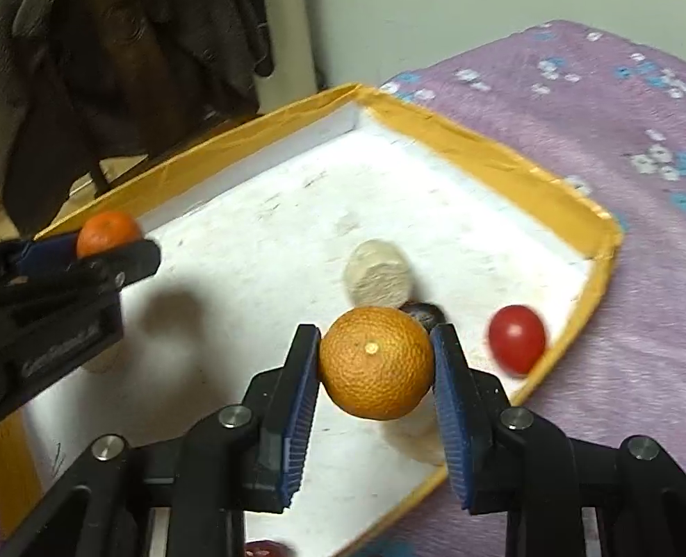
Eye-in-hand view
Question: Looking at this photo, what's the depth of pixel (391, 260)? Use inches.
Answer: 7.3 in

Question: What is the distance between the camera and pixel (158, 192)? Use inches.
Answer: 9.6 in

Question: Which is closer to where the photo was taken from, pixel (119, 439) or pixel (379, 461)?
Answer: pixel (119, 439)

Question: Which one is closer to the lens, pixel (390, 492) or pixel (373, 178), in this image?
Answer: pixel (390, 492)

Question: Please tell me the depth of pixel (632, 167) as seen from the camera. Use inches.
Answer: 10.5 in

